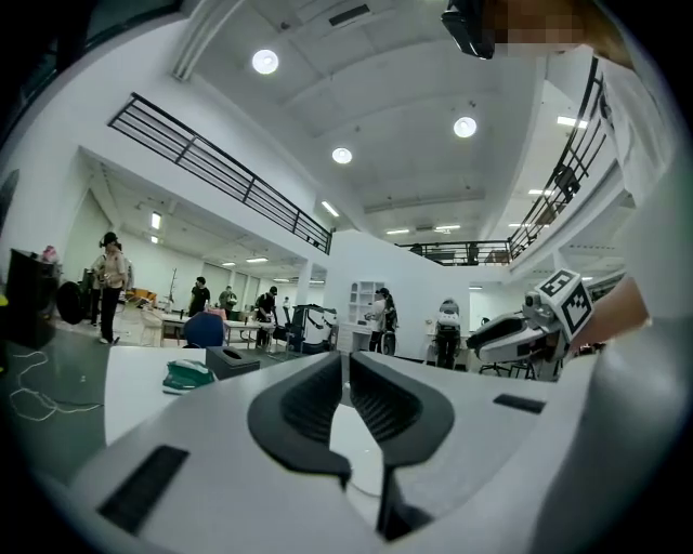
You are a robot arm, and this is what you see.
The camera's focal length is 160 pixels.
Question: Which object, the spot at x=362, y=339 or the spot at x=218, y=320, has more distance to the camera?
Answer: spot at x=362, y=339

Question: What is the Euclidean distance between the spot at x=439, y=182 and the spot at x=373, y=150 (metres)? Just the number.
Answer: 2.52

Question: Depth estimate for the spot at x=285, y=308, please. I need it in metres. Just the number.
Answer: 3.60

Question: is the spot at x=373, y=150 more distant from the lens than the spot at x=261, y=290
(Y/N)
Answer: N.

